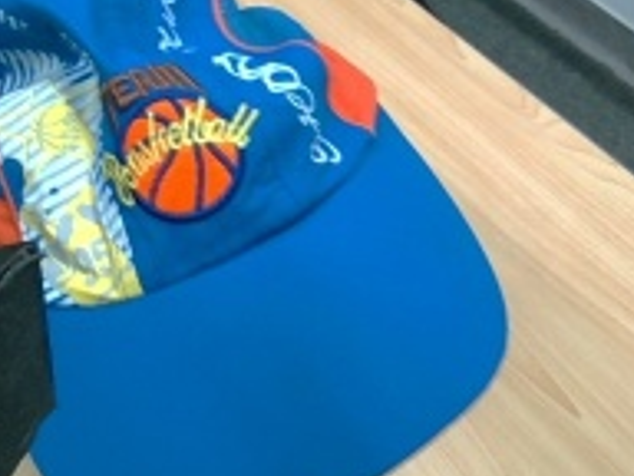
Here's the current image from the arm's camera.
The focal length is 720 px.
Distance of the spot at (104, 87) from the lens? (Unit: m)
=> Approximately 0.190 metres.
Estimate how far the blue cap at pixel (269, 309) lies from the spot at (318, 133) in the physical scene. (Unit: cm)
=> Roughly 5.7 centimetres.
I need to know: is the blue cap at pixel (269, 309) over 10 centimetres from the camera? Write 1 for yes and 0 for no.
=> 1
